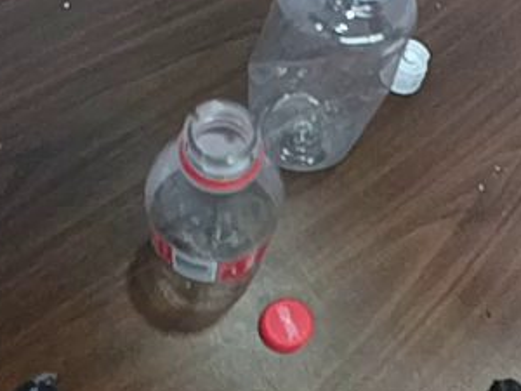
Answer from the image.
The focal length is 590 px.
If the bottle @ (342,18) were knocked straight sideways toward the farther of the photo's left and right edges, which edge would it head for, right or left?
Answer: left
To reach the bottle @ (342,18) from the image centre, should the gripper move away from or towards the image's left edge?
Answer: away from
